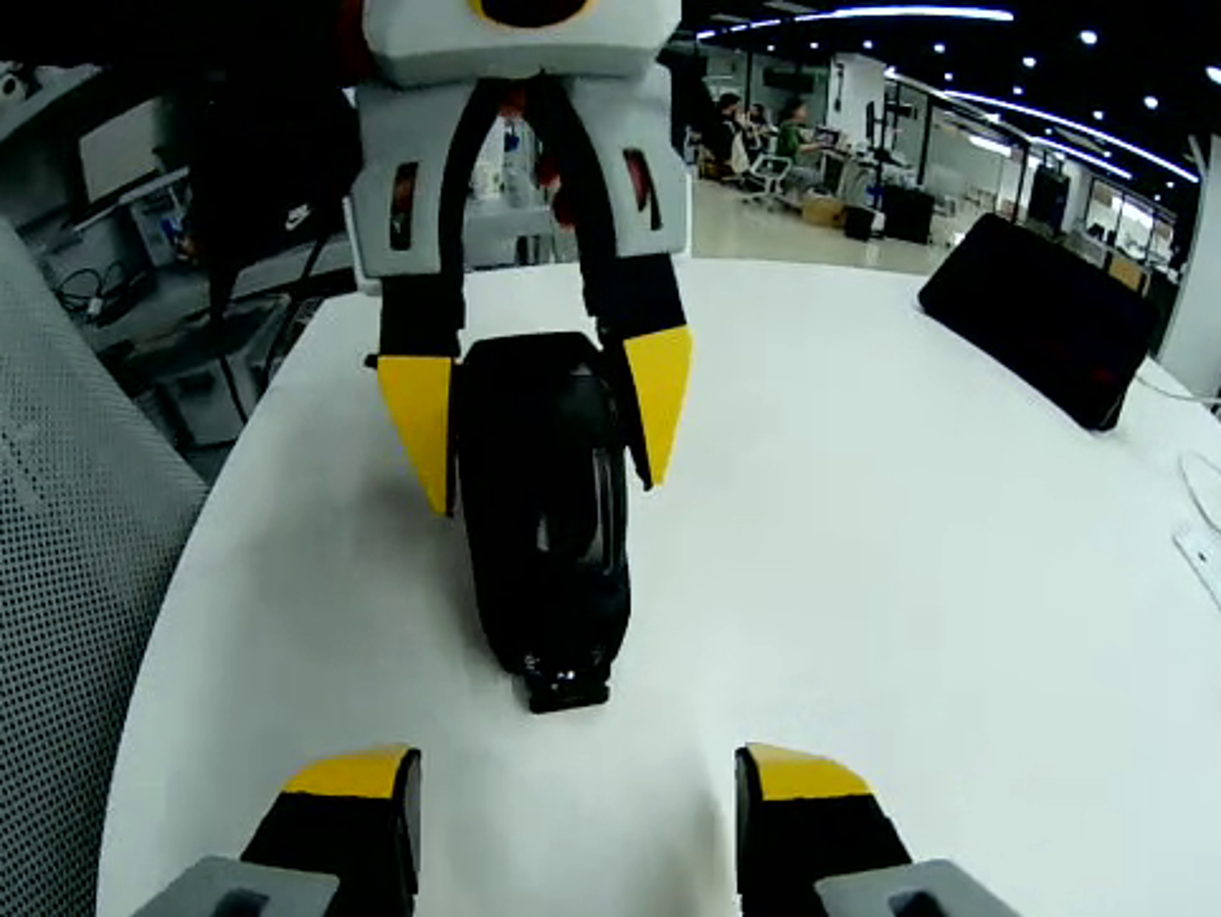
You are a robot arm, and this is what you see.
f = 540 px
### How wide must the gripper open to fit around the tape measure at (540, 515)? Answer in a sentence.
From the image, the width of the tape measure at (540, 515) is estimated at 41 millimeters.

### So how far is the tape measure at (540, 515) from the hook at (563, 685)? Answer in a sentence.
A string stretched from the tape measure at (540, 515) to the hook at (563, 685) would measure 53 millimeters.

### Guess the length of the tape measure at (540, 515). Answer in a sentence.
In the real world, the longest dimension of the tape measure at (540, 515) is about 108 millimeters.

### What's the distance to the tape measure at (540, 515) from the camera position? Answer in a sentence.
The tape measure at (540, 515) has a depth from the camera of 130 millimeters.

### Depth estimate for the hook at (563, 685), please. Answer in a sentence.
Seen from the camera, the hook at (563, 685) lies at a depth of 147 millimeters.

